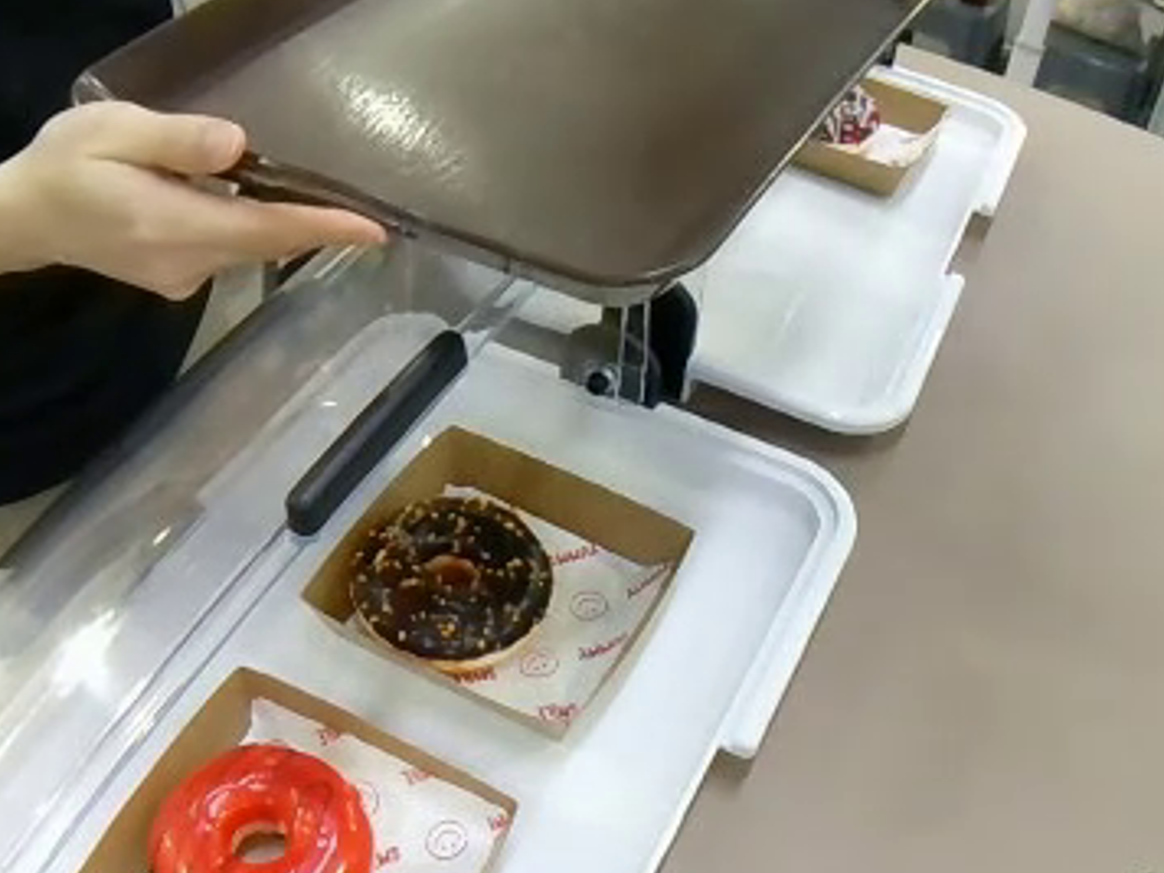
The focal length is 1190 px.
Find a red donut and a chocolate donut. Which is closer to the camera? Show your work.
Red donut: pixel (259, 845), depth ≈ 44.6 cm
Chocolate donut: pixel (446, 577), depth ≈ 53.3 cm
Comparison: 44.6 < 53.3
Closer: red donut
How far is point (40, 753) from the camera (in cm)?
29.3
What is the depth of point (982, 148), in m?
0.897
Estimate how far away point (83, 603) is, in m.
0.325
